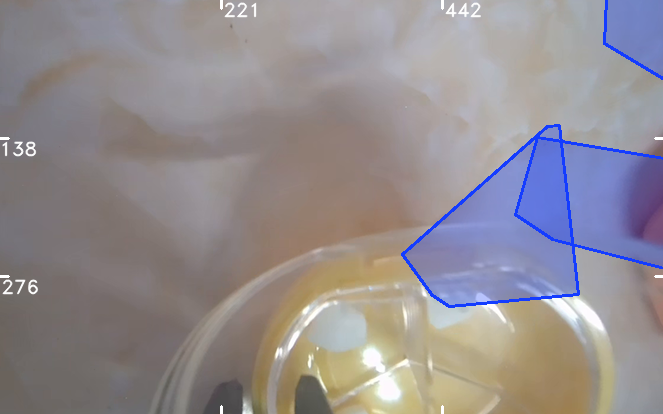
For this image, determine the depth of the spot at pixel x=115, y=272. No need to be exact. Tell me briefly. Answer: 78 millimetres.
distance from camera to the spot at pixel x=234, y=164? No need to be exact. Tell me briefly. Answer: 87 millimetres.
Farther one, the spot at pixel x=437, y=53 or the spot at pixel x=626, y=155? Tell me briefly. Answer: It would be the spot at pixel x=626, y=155.
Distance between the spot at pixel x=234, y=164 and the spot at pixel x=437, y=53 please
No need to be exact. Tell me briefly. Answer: Around 61 millimetres.
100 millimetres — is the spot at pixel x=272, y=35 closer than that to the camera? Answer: Yes
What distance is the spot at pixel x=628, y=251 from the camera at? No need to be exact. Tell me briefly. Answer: 164 millimetres or so.
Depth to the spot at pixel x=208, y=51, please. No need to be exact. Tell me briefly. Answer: Depth: 80 millimetres.
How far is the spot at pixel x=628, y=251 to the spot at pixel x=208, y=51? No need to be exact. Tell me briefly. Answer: About 161 millimetres apart.
